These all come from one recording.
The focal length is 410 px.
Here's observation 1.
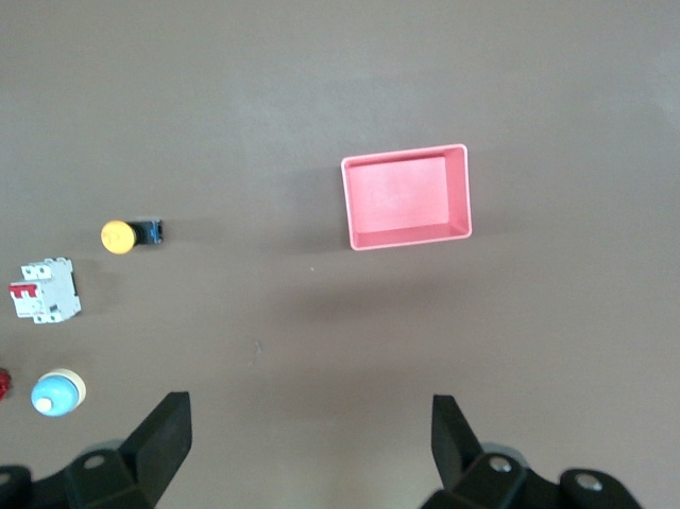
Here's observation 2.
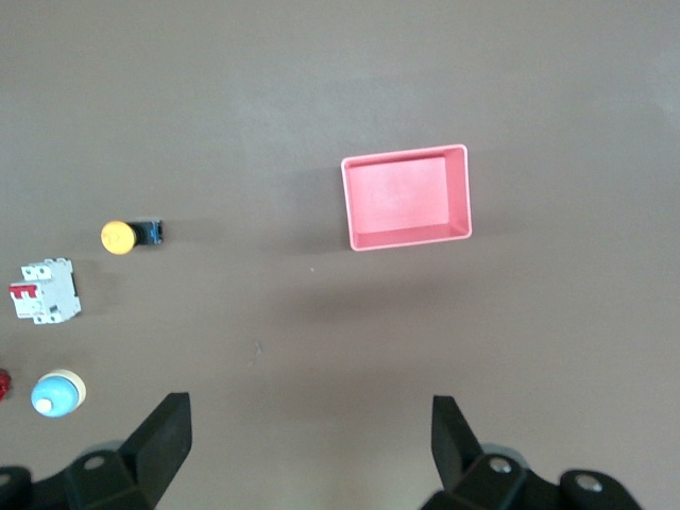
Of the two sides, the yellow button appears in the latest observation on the left.
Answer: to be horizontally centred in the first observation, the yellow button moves right.
